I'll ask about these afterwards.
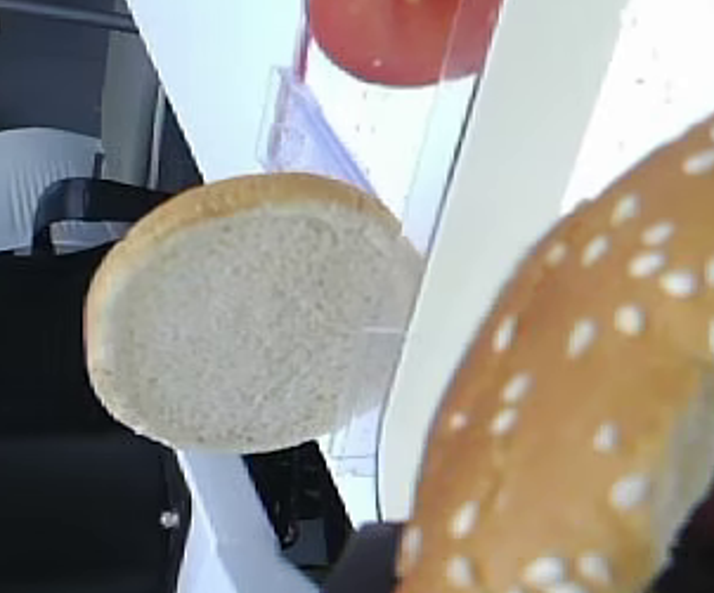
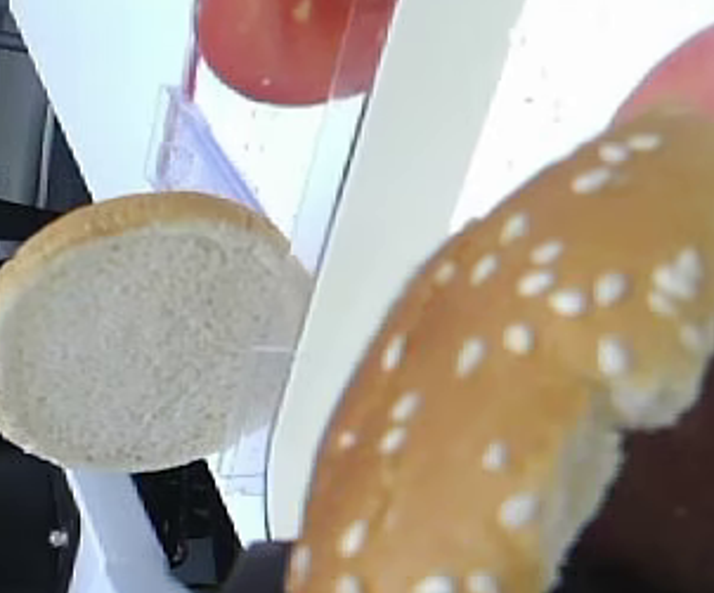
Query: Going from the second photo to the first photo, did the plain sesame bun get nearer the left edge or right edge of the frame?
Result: right edge
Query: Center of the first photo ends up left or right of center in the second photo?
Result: left
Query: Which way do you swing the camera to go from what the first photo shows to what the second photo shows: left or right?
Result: right
